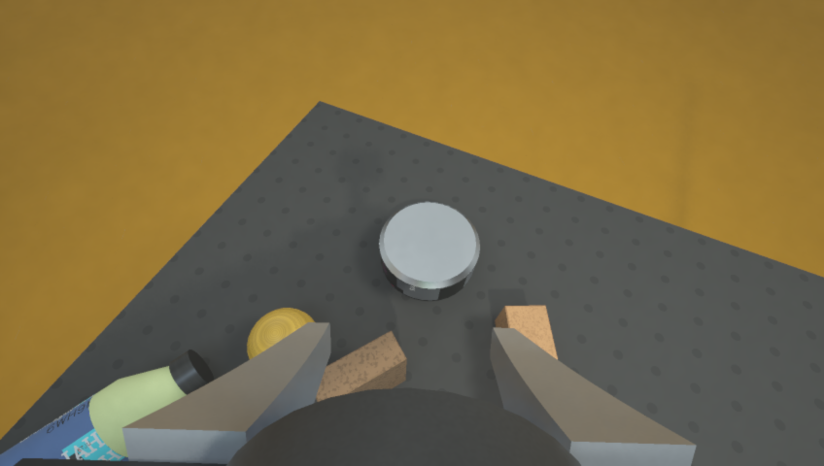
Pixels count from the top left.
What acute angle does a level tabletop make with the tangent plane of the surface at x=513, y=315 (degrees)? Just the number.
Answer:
1
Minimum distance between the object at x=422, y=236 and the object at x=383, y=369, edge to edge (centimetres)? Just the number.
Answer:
5.0
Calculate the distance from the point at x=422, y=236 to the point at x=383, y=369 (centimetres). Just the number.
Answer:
12.3
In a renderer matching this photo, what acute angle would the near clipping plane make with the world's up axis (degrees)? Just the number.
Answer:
58
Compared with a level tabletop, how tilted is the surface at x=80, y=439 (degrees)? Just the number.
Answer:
14
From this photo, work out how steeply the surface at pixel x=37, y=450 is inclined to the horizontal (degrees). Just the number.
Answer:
8
